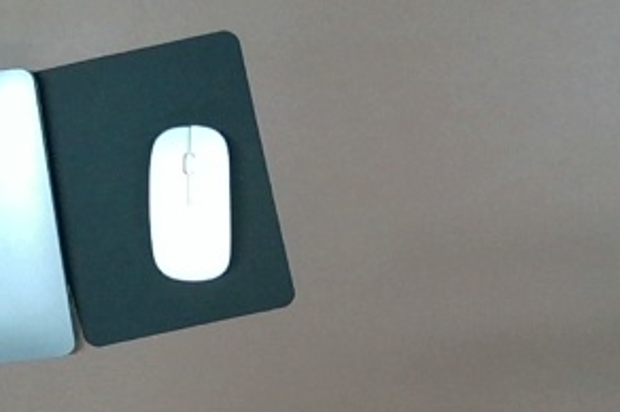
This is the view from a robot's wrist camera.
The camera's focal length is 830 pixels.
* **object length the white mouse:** 11 centimeters.
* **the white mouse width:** 6 centimeters.
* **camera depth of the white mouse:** 59 centimeters.
